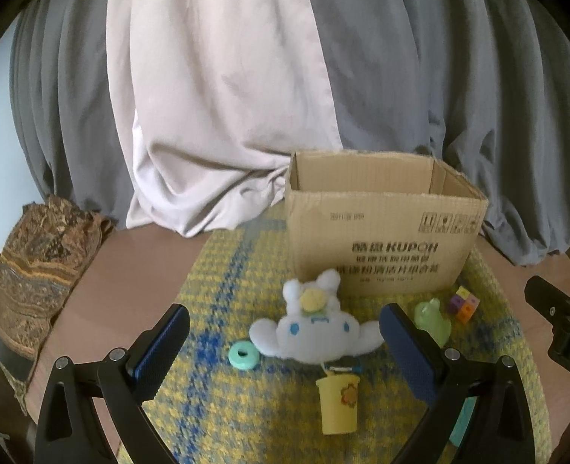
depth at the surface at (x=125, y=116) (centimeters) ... 38.2
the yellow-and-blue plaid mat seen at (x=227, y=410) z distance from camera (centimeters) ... 17.9
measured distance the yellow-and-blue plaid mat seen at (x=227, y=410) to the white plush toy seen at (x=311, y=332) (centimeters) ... 12.2
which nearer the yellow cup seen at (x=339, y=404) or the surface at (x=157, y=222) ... yellow cup seen at (x=339, y=404)
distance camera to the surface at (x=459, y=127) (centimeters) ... 31.4
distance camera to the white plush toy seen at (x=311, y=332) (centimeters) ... 20.0
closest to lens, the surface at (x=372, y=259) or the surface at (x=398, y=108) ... surface at (x=372, y=259)
